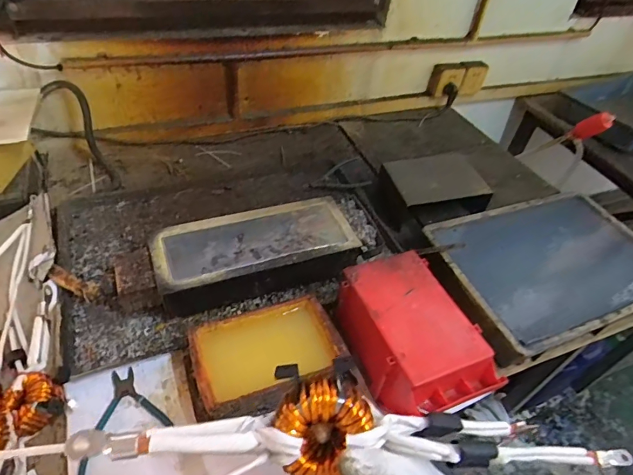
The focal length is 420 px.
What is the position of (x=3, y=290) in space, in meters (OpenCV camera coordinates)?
(-0.534, 0.090, 0.716)

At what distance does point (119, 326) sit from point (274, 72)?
72.7 cm

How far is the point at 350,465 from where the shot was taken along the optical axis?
0.966 feet

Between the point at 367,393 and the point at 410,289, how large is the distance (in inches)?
6.73

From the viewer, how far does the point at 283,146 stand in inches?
43.36

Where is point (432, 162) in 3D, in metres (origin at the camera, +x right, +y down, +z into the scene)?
(0.247, -0.160, 0.894)

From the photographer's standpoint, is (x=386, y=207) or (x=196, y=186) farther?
(x=386, y=207)

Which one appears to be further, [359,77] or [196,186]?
[359,77]

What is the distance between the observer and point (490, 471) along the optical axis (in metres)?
1.38

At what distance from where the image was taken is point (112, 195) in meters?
0.89

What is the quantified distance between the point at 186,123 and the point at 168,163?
145 millimetres

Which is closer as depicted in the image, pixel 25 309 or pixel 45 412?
pixel 45 412

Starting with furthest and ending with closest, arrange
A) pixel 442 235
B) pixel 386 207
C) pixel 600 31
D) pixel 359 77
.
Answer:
pixel 600 31, pixel 359 77, pixel 386 207, pixel 442 235

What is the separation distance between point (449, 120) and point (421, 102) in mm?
108

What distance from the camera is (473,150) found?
121.6 cm

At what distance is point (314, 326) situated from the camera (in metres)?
0.64

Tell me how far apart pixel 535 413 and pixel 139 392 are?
58.67 inches

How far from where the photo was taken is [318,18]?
3.409 ft

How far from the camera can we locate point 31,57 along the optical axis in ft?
2.84

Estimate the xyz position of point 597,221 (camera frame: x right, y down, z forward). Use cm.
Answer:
(62.5, -3.5, 93.5)

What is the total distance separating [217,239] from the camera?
710 mm

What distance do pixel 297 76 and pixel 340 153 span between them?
0.769ft

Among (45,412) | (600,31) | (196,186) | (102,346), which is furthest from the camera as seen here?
(600,31)
